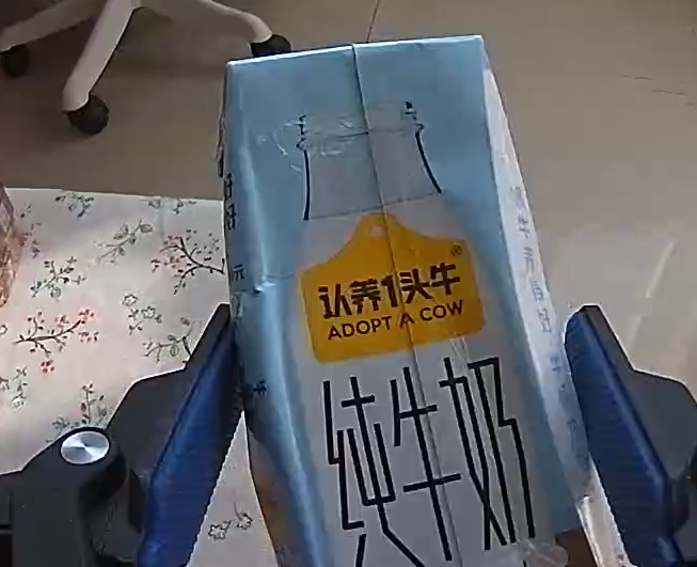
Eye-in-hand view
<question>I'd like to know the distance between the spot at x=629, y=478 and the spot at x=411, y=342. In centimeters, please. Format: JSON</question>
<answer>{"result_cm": 3.7}</answer>
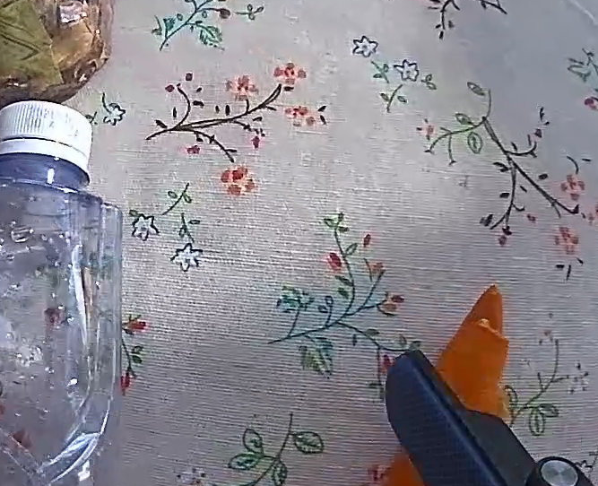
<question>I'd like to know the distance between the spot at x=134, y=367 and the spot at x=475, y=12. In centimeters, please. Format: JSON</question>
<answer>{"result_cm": 18.3}</answer>
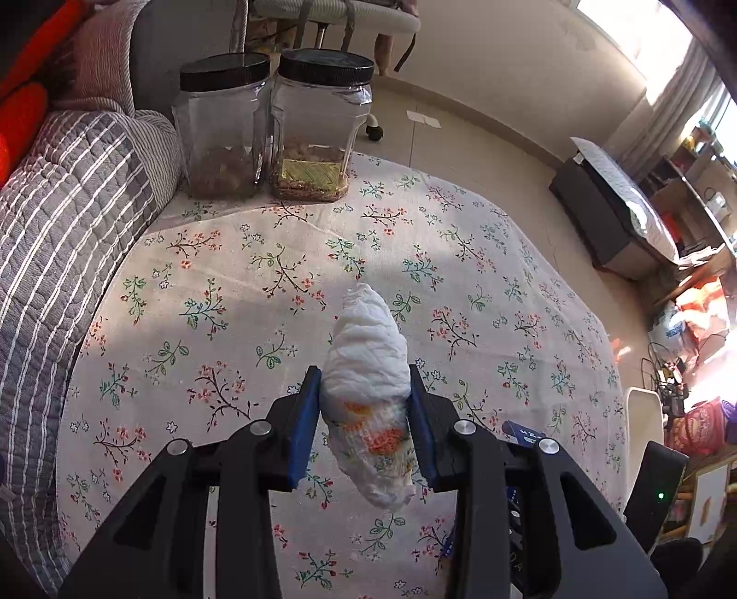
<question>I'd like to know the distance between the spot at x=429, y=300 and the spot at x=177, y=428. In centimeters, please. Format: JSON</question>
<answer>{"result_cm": 25.1}</answer>
